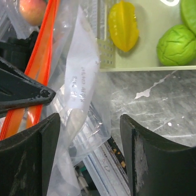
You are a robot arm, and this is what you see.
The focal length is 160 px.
is the camera less than 10 in away from the bag at (81, 94)
Write 1 for yes and 0 for no.
1
is the camera less than 6.7 in away from the peach at (32, 9)
Write 1 for yes and 0 for no.
0
is the camera less than 7.1 in away from the yellow starfruit at (123, 24)
Write 1 for yes and 0 for no.
0
is the camera less than 32 in away from the spot at (103, 153)
Write 1 for yes and 0 for no.
1
is the camera less than 20 in away from the spot at (42, 47)
Write 1 for yes and 0 for no.
1
is the camera less than 7 in away from the spot at (97, 24)
Write 1 for yes and 0 for no.
0
The spot at (186, 64) — depth? Tell me briefly.
Looks like 11.6 in.
Using depth, how far is the spot at (128, 106) from the yellow starfruit at (123, 24)? Tell me briefly.
Estimated: 6.8 in.
